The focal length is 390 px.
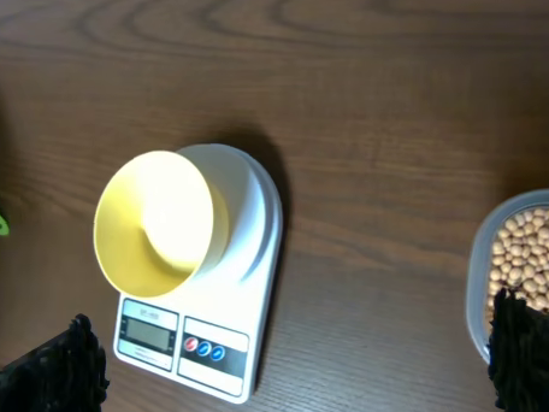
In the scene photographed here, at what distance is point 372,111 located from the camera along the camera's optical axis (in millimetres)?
344

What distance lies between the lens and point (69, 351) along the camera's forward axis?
0.086 metres

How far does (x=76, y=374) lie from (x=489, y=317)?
22.1cm

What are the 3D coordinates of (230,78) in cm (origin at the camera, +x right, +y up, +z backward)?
(-4.6, 13.3, -40.9)

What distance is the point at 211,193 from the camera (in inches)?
11.70

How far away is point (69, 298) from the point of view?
44.0cm

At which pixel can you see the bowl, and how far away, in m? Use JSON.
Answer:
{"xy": [157, 221], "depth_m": 0.355}

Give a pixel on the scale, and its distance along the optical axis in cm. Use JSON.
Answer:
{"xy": [234, 342], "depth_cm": 33.4}

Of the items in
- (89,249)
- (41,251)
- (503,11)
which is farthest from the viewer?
(41,251)

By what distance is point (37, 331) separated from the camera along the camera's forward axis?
1.473 feet

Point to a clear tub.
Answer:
(480, 281)

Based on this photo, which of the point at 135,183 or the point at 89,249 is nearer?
the point at 135,183

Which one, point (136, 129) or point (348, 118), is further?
point (136, 129)

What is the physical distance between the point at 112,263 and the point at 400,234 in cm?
24.1

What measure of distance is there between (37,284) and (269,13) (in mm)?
403

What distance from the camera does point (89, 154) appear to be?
0.467 meters

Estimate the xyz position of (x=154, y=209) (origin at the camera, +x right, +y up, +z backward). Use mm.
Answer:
(-108, -3, -358)

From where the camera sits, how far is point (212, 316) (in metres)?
0.345

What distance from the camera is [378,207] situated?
12.90 inches

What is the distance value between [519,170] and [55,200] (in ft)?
1.597
